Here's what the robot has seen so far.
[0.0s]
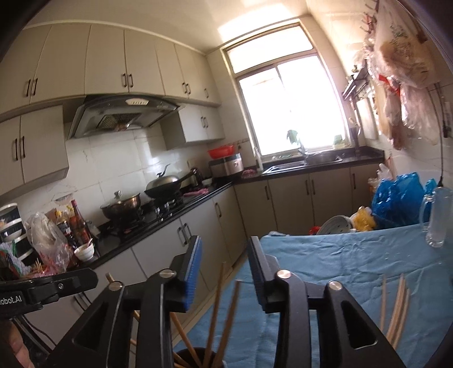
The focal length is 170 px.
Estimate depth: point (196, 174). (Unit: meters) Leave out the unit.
1.85
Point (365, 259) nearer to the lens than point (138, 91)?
Yes.
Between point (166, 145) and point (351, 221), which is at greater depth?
point (166, 145)
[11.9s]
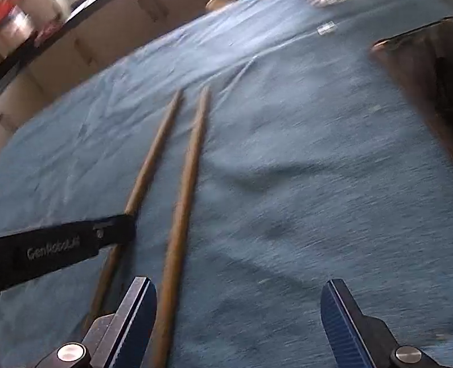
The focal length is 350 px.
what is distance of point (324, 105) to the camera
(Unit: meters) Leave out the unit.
0.22
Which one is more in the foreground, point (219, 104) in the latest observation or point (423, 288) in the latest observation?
point (423, 288) in the latest observation
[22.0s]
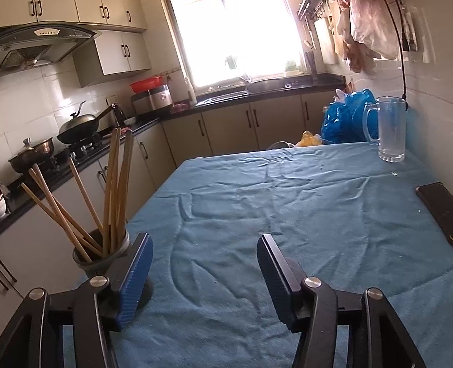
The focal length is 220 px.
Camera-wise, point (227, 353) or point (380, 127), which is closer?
point (227, 353)
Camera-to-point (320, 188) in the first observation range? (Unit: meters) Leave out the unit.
1.27
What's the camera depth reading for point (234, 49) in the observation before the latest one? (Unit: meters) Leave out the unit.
0.35
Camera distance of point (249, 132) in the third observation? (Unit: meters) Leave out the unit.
1.59
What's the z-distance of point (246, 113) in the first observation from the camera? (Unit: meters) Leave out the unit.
1.98
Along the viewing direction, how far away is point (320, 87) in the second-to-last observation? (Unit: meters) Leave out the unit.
0.24
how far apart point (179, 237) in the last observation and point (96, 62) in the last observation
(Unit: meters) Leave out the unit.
1.67
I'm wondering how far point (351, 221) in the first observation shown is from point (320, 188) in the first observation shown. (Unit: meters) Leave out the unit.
0.69
